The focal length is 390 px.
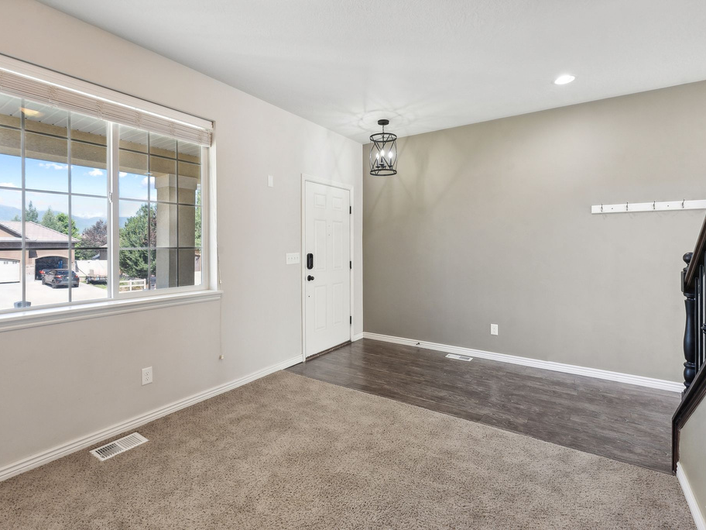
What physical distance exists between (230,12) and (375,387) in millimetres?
3024

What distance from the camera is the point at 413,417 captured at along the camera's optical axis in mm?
2893

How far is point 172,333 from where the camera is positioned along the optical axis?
2938 millimetres

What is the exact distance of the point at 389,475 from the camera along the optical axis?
217 cm

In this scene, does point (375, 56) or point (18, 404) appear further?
point (375, 56)

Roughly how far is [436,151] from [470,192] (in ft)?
2.17

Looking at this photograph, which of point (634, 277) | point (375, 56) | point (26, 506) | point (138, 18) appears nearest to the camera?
point (26, 506)

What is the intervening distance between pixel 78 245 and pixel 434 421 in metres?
2.73

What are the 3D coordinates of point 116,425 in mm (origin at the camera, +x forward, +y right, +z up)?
(2592, -1612, -1094)

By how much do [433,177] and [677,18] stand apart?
2.52 meters

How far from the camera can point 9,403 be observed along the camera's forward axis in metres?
2.11

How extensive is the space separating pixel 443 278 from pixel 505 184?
4.09 feet

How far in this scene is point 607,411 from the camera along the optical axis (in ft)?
9.93

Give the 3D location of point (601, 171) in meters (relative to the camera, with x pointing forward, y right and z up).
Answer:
(3.73, 2.36, 0.89)

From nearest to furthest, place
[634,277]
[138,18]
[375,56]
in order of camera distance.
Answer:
1. [138,18]
2. [375,56]
3. [634,277]

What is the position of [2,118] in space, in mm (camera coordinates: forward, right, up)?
(2162, -2006, 840)

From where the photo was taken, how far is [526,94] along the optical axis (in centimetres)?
357

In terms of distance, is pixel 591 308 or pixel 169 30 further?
pixel 591 308

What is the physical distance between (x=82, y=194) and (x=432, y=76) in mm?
2751

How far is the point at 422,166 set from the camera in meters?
4.74

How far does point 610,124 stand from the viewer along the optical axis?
368 cm

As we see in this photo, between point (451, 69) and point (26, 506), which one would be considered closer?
point (26, 506)

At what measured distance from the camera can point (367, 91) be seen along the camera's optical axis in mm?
3479
